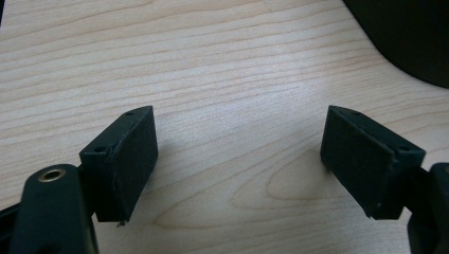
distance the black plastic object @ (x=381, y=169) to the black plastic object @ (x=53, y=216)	87 millimetres.
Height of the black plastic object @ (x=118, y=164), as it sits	36 millimetres.
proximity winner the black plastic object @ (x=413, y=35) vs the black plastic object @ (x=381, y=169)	The black plastic object @ (x=381, y=169).
